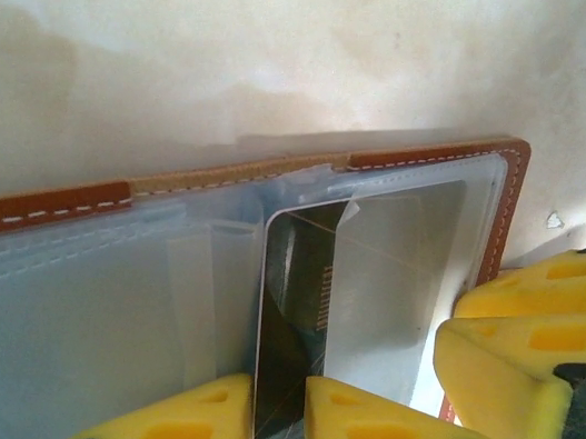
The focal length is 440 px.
Input: Where along the depth axis is the surface at (444, 47), counting from the camera? Answer in inches.
Output: Around 3.6 inches.
Input: Quick one: depth of the surface at (363, 7)? Answer in inches.
Output: It's roughly 3.1 inches from the lens.
Input: Distance of the surface at (129, 41) from the lens? Answer in inches.
Output: I'd say 2.5 inches.
Input: Say the depth of the surface at (168, 235). Answer in inches.
Output: That's 2.9 inches.
Input: What's the distance to the surface at (306, 269) from the camera position? Answer in inches.
Output: Roughly 3.4 inches.
